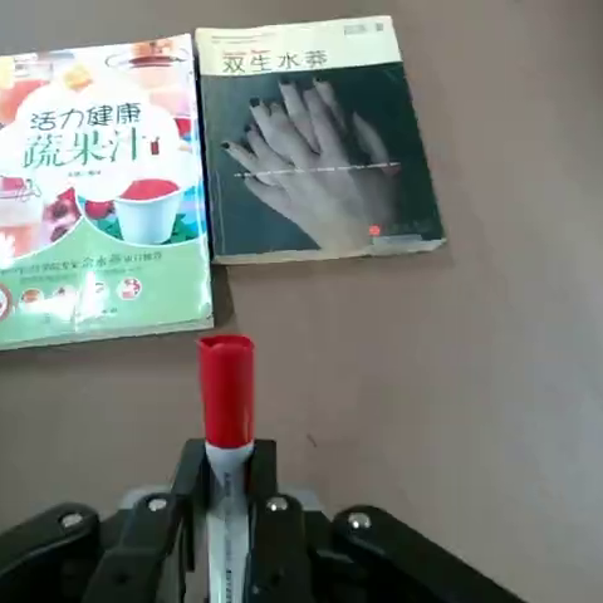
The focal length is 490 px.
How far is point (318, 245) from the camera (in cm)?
33.5
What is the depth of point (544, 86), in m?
0.401
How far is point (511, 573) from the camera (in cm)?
27.9
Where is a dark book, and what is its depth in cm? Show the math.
Position in the image: (315, 160)
Edges: (206, 148), (419, 132)
Apparent size = √((419 − 206)² + (148 − 132)²) = 214 px
Actual size ≈ 16.1 cm
Distance = focal length × actual size / apparent size = 490 × 16.1 / 214 = 36.9 cm
